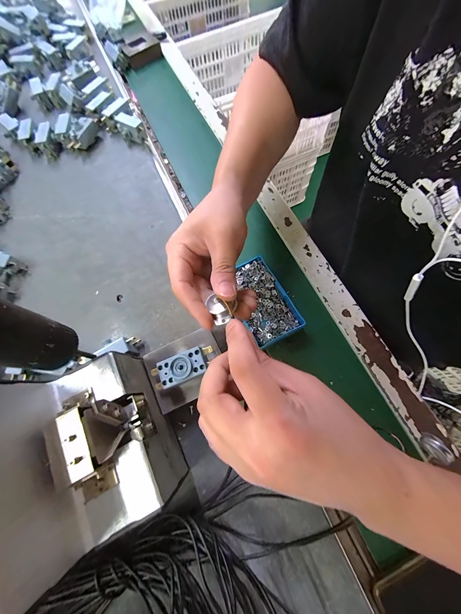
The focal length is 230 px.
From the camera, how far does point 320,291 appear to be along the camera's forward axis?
1.072ft

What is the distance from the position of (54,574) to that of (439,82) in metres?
0.40

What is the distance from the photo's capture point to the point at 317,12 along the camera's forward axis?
0.21 metres

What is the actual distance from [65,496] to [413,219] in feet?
1.24

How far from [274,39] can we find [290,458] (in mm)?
393

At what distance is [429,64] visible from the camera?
162 mm

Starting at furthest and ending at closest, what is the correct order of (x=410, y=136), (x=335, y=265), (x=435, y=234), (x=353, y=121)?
(x=335, y=265)
(x=353, y=121)
(x=435, y=234)
(x=410, y=136)

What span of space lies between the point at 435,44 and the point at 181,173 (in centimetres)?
35.2

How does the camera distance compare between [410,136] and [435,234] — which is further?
[435,234]

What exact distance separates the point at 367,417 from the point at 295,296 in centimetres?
16.9

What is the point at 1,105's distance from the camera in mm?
411

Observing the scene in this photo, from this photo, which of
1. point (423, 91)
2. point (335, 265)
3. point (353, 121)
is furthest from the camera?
point (335, 265)

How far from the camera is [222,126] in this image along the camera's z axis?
1.448ft

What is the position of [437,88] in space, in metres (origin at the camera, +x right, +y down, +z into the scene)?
(0.148, -0.157, 0.167)

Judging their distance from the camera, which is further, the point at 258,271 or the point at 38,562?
the point at 258,271

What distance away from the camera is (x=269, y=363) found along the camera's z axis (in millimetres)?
168

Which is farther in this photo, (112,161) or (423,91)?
(112,161)

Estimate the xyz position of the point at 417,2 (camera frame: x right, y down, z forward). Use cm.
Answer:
(12.6, -20.6, 15.7)

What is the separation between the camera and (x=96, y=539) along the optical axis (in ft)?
0.53

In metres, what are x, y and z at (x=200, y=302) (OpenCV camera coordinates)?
(-0.024, -0.004, 0.181)

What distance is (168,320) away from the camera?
295 mm

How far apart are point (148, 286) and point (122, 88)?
513 millimetres

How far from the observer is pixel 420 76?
0.17 metres
